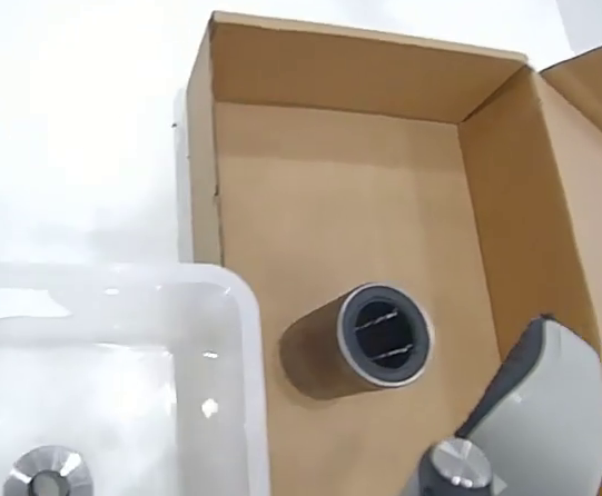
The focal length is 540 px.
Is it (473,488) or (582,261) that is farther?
(582,261)

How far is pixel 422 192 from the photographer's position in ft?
1.277

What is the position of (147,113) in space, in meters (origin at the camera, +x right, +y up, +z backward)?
(-0.098, 0.085, -0.334)

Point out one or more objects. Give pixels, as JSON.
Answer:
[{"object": "black cylindrical bushing", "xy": [359, 339]}]

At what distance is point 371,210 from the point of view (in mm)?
368

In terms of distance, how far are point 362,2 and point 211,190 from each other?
0.802 feet

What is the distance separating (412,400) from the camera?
0.332 meters

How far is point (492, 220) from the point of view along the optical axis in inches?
15.23

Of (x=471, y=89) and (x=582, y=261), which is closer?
(x=582, y=261)

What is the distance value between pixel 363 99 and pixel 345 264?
4.47 inches

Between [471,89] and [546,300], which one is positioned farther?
[471,89]

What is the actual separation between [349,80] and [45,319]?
23.8cm

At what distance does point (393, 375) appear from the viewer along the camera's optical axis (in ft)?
0.835

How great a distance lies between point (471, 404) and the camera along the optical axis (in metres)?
0.347

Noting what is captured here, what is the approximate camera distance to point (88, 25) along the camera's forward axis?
1.116 ft

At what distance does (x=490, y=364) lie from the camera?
363mm

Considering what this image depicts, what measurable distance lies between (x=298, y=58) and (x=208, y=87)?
71 millimetres

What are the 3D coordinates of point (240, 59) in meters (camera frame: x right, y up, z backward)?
(-0.037, 0.109, -0.321)
